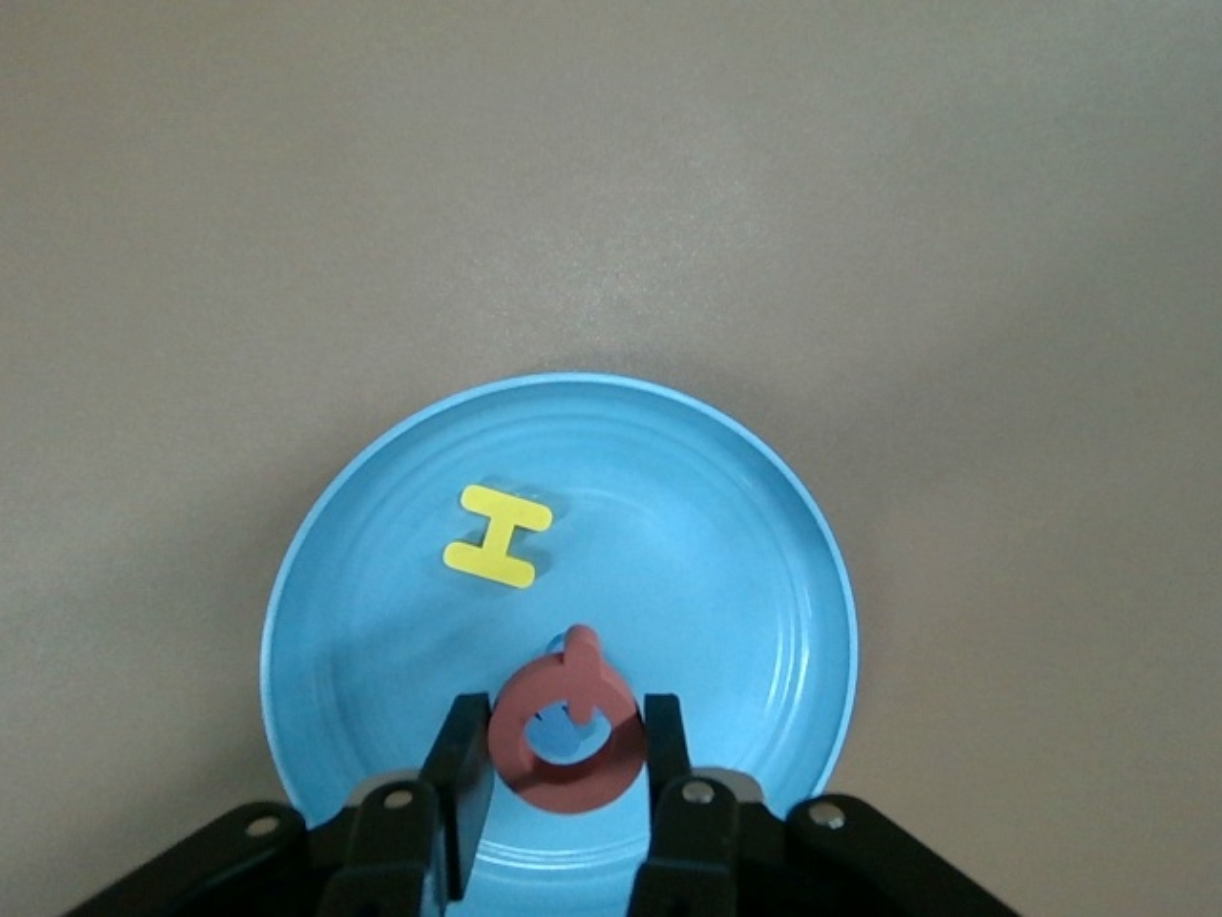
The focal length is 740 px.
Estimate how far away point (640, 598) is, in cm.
26.6
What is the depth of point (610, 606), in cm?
26.5
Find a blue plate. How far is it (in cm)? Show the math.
Pixel: (684, 545)
Edge pixels: (269, 603), (848, 589)
Size in pixels = sqrt((848 - 269)**2 + (603 - 589)**2) = 579 px
Real size ~ 18.9 cm
Depth = focal length * real size / size in pixels = 740 * 18.9 / 579 = 24.2 cm
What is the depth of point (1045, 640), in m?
0.291
